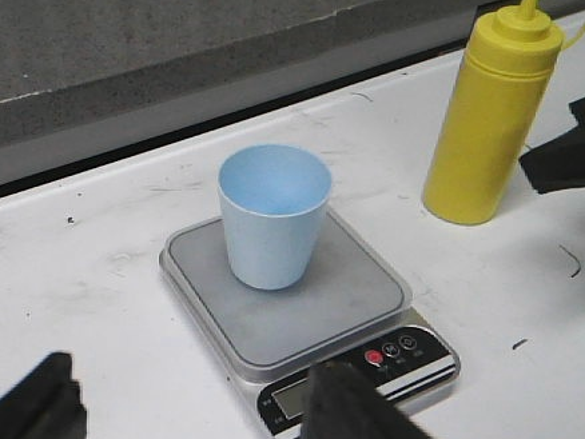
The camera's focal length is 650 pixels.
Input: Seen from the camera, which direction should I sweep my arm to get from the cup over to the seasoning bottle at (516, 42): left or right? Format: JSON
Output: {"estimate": "right"}
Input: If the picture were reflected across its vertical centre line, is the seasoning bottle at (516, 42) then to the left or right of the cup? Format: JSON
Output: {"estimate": "left"}
